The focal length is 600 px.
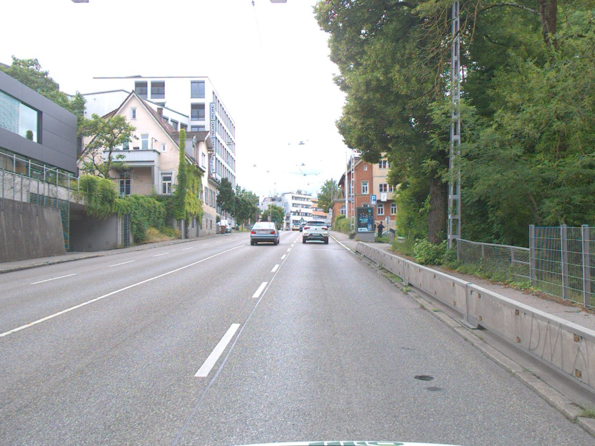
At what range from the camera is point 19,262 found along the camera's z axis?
23913mm

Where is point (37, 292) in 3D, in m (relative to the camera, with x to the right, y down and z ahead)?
(-5.69, 1.45, 13.44)

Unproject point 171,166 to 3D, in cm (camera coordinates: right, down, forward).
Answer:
(-1219, -523, 5889)

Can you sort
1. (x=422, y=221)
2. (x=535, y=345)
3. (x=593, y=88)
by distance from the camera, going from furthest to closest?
(x=422, y=221) → (x=593, y=88) → (x=535, y=345)

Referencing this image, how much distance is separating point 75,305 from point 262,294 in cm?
360

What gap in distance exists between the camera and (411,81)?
19174 mm

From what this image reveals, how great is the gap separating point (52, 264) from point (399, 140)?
1441cm

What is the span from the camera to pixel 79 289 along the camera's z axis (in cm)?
1386

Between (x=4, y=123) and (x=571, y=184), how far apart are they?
32.5 metres

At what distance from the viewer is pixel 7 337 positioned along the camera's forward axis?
7.99 m

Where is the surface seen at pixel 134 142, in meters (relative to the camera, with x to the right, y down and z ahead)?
(-15.77, -7.41, 59.03)

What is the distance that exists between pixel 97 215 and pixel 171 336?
3533 centimetres

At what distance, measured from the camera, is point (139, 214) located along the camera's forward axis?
4500 centimetres

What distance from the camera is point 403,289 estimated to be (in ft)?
44.0

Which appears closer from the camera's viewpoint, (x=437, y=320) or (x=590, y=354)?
(x=590, y=354)

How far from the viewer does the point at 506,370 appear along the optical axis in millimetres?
6219

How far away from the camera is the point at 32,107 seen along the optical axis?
39866 mm

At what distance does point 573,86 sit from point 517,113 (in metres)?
2.74

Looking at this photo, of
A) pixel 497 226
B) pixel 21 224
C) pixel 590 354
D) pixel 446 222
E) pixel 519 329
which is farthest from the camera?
pixel 21 224

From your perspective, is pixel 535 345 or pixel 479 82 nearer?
pixel 535 345

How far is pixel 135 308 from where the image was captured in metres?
10.5

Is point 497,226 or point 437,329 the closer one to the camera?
point 437,329

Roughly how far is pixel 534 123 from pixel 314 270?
7.84 metres
